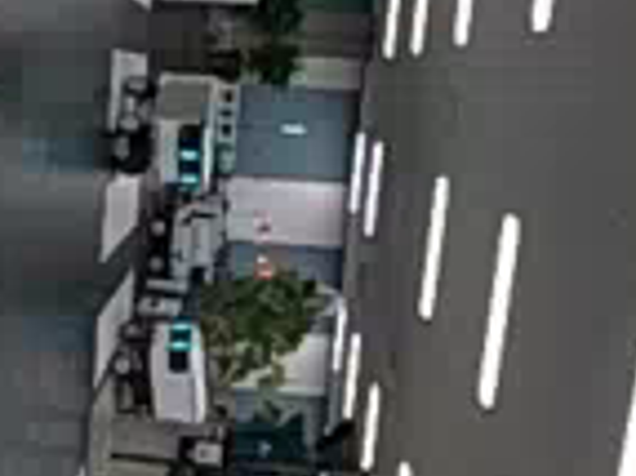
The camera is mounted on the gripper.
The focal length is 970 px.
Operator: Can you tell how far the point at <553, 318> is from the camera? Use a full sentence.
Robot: The point at <553, 318> lies at roughly 18.5 feet from the camera.
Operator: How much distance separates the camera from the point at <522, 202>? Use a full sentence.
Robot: The picture puts the point at <522, 202> at a depth of 21.1 feet.
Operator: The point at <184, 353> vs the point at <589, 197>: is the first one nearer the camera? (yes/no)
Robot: no
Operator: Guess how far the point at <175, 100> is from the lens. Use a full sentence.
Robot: The distance between the lens and the point at <175, 100> is 22.9 feet.
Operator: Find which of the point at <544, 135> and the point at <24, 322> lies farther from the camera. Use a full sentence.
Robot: Ranking the point at <544, 135> and the point at <24, 322> by depth, the farther comes out as the point at <544, 135>.
